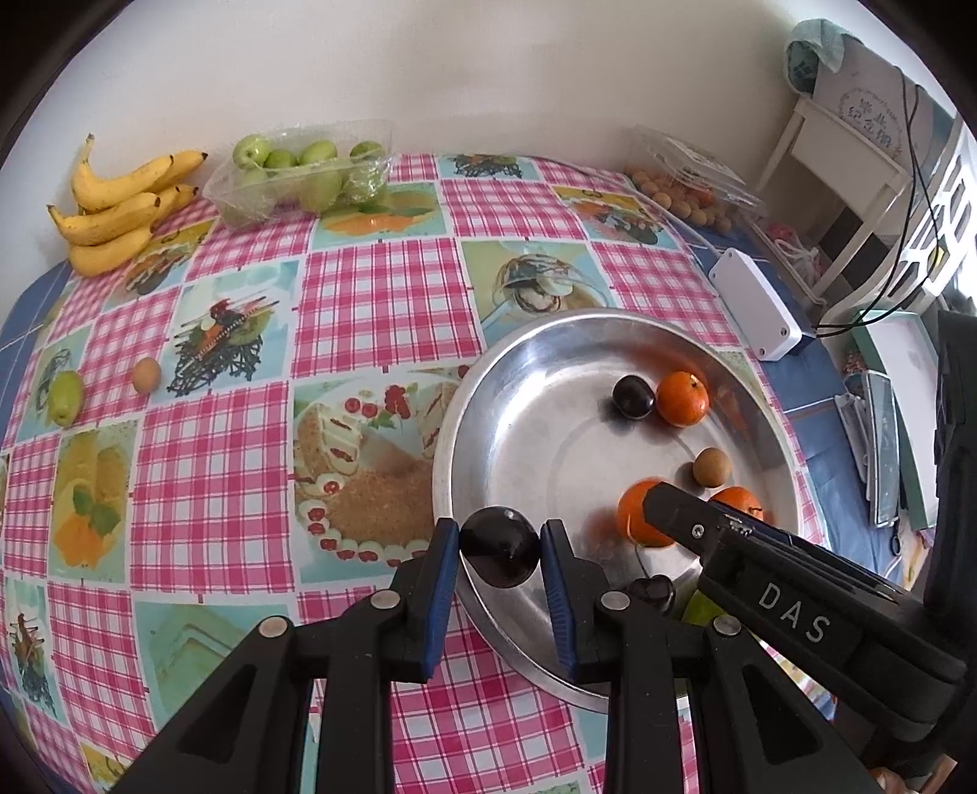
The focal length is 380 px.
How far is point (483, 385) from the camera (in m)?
0.184
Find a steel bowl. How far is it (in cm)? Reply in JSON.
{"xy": [452, 428], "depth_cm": 16.9}
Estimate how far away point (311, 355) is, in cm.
21.1
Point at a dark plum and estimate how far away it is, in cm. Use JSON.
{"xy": [499, 550], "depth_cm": 10.8}
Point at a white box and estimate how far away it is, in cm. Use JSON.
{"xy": [758, 306], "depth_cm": 27.1}
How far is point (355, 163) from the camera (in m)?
0.235
